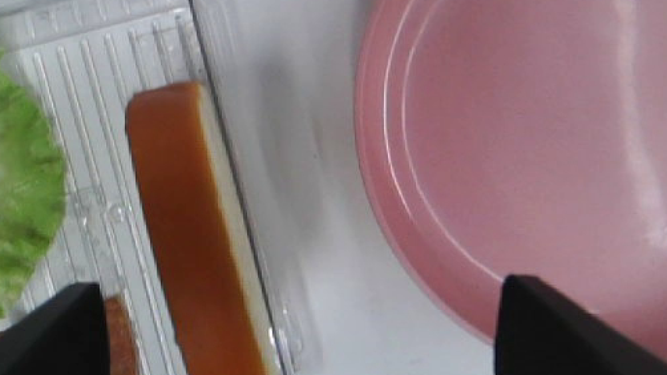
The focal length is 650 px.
| gripper lateral delta to the bread at 202,263 | 2 cm left |
| the bread at 202,263 along-axis offset from the gripper tips | 4 cm |
